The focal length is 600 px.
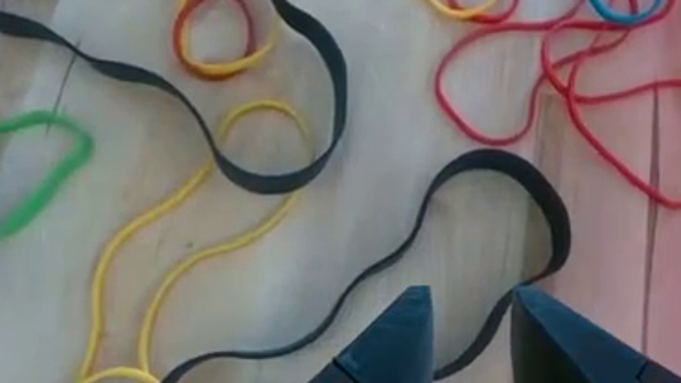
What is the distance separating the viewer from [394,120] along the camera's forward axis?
21.4 cm

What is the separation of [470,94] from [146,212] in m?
0.119

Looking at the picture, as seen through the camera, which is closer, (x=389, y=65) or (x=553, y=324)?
(x=553, y=324)

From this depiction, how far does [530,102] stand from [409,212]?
0.061 metres

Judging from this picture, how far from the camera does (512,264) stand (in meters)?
0.197

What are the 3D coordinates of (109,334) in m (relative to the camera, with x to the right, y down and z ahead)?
(-0.072, 0.045, 0.198)

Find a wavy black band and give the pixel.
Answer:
(448,264)

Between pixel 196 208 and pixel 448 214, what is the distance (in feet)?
0.277

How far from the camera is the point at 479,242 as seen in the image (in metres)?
0.200

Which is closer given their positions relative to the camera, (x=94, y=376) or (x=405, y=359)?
(x=405, y=359)

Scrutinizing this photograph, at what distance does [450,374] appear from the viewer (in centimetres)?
18.7

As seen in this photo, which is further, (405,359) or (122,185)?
(122,185)

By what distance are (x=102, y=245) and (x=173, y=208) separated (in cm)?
2.5

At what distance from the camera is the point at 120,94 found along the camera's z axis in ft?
0.726

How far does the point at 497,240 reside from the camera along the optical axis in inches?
7.88

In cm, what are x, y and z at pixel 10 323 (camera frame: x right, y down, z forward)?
(-10.2, 4.1, 20.1)

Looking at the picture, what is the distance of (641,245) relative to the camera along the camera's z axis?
0.645ft

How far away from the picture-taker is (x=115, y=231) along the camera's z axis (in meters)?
0.208
